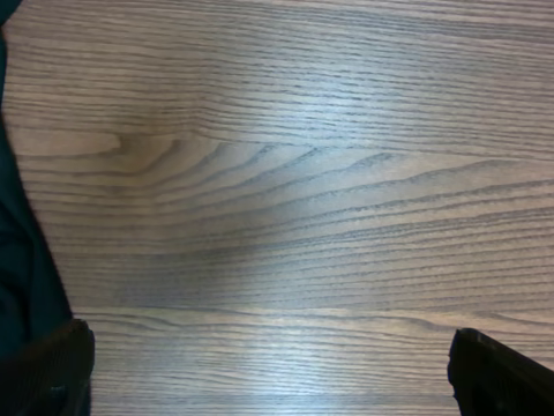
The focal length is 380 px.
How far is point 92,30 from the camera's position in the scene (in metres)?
0.23

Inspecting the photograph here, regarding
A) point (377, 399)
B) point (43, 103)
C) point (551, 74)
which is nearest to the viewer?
point (43, 103)

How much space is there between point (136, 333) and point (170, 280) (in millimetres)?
48

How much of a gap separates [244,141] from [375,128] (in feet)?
0.30

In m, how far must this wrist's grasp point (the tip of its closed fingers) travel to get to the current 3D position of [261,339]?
0.20

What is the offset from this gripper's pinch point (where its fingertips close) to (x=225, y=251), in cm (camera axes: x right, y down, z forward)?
(-3.5, -0.3, 17.3)

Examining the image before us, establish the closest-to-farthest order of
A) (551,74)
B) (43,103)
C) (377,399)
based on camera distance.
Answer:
(43,103), (551,74), (377,399)

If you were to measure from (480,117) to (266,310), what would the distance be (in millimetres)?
209

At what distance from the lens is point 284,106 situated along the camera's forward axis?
0.832 ft

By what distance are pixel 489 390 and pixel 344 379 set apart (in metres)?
0.24

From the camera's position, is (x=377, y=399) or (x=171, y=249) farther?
(x=377, y=399)

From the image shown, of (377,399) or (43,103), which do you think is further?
(377,399)

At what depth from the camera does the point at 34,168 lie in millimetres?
247

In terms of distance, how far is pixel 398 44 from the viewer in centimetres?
25.3

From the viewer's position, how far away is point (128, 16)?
0.772ft

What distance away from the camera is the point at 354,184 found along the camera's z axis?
0.879 ft

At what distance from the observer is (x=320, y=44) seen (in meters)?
0.25

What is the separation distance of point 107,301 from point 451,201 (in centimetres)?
26.1

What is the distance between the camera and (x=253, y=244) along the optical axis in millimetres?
269

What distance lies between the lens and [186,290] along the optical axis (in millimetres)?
271

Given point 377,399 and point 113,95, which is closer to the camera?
point 113,95

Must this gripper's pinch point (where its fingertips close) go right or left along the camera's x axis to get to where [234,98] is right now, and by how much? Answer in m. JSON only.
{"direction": "left", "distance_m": 0.026}

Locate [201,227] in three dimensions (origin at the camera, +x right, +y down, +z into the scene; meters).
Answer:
(-0.053, 0.013, 0.264)

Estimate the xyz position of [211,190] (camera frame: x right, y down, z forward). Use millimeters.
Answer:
(-45, -12, 260)

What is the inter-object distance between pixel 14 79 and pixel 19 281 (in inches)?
5.22

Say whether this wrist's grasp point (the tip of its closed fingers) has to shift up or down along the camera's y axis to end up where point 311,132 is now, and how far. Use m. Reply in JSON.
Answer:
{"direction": "up", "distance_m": 0.086}

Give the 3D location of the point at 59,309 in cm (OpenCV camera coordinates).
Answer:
(-15.2, 7.1, 25.9)
